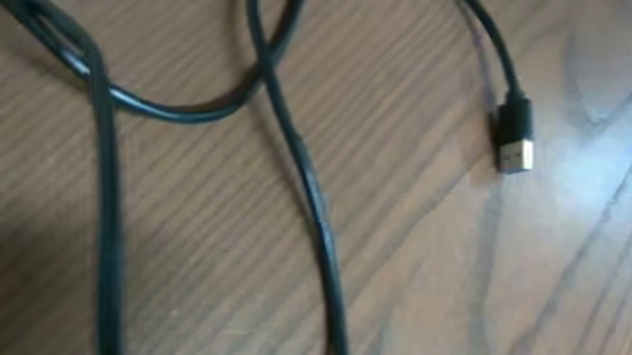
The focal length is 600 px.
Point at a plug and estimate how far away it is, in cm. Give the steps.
Location: (513, 138)
Edge pixels: (513, 91), (516, 171)
Apparent size = √((516 - 513)² + (171 - 91)²) = 80 px
Physical size ≈ 3.4 cm
Distance from the camera = focal length · physical size / apparent size = 600 · 3.4 / 80 = 25.5 cm
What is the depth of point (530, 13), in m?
0.292
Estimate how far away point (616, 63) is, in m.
0.314
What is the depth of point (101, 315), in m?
0.165
